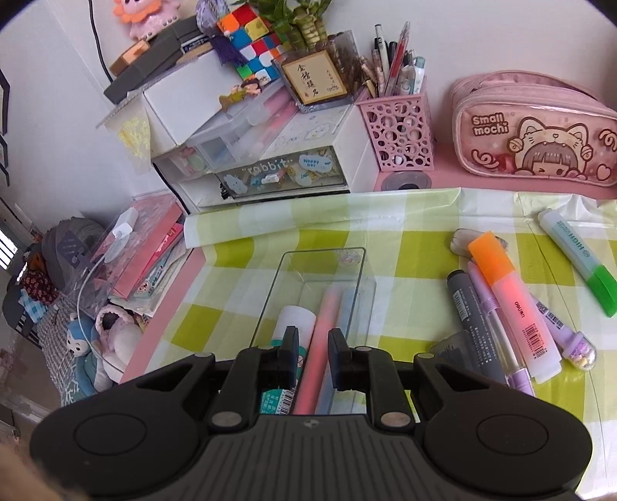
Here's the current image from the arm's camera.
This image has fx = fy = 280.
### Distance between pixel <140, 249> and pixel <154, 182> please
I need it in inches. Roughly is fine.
7 inches

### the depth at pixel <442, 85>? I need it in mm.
261 millimeters

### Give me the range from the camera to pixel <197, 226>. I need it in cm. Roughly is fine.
30 centimeters

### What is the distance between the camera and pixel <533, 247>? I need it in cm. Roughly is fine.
19 centimeters

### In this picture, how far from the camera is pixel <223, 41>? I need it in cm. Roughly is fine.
24 centimeters

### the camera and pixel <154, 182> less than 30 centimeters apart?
no

